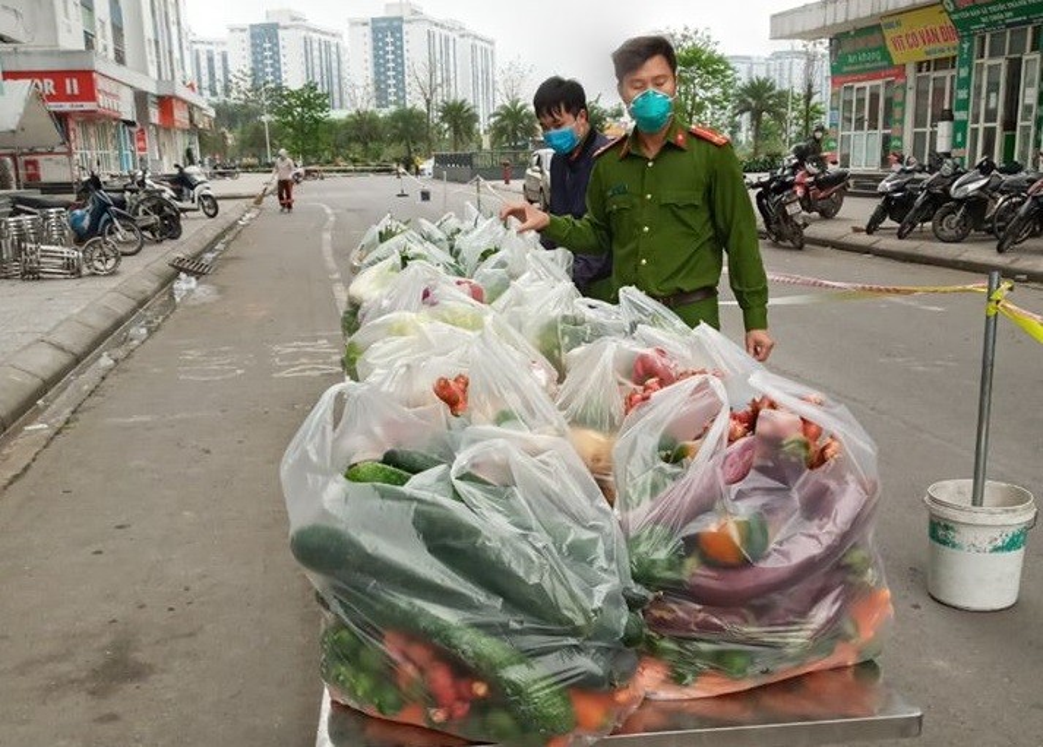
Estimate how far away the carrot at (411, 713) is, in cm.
175.9
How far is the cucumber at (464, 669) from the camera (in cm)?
171.0
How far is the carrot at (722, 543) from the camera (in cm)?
188.9
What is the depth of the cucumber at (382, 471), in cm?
189.7
